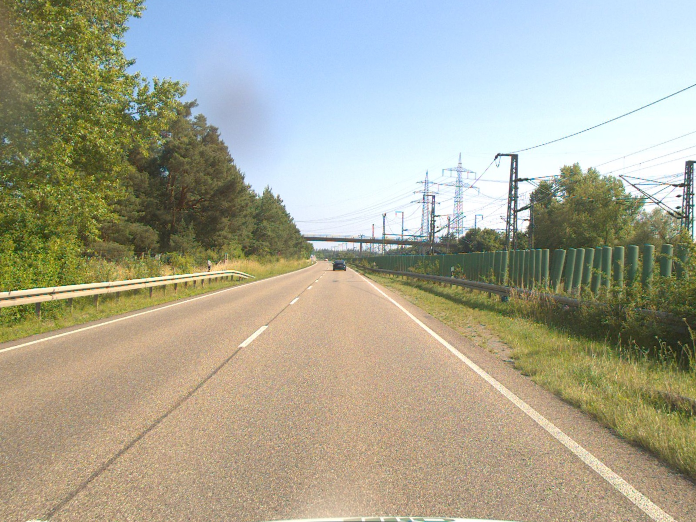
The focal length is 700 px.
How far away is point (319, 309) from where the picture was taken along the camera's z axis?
70.6 feet

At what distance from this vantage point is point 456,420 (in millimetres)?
6741

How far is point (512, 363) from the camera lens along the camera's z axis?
11.2 meters

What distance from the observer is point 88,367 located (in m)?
9.81

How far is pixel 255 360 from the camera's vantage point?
10605mm

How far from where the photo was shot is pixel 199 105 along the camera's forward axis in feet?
251

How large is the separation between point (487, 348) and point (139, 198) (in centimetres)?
5949

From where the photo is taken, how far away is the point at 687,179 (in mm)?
51534

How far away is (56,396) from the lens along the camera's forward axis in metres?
7.83

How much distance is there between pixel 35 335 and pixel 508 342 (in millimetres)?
9318

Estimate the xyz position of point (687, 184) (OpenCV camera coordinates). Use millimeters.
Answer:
(25072, -5370, 51370)

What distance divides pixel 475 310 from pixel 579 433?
1673 centimetres

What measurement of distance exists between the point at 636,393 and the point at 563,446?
1871 millimetres

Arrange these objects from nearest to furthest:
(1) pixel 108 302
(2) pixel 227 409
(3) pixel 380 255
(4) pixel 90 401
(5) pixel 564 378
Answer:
(2) pixel 227 409 < (4) pixel 90 401 < (5) pixel 564 378 < (1) pixel 108 302 < (3) pixel 380 255

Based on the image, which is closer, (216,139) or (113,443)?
(113,443)

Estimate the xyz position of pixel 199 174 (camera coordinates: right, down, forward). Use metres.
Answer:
(-15.13, -8.42, 71.66)

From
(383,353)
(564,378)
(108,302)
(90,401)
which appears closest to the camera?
(90,401)

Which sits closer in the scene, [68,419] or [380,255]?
[68,419]

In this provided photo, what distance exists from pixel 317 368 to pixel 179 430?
3786 millimetres

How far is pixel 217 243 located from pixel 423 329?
62.0m

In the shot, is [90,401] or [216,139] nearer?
[90,401]

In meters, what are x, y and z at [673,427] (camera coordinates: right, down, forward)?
(2.81, 1.37, 6.01)

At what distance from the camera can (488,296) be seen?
28.3 metres
